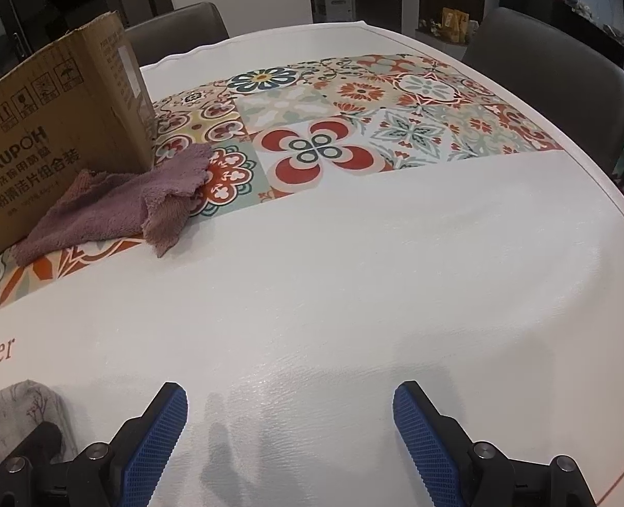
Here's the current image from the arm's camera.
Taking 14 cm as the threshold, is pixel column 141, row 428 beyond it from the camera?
No

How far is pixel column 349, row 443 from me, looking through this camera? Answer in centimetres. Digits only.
12.1

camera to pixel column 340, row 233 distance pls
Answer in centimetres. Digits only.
19.5

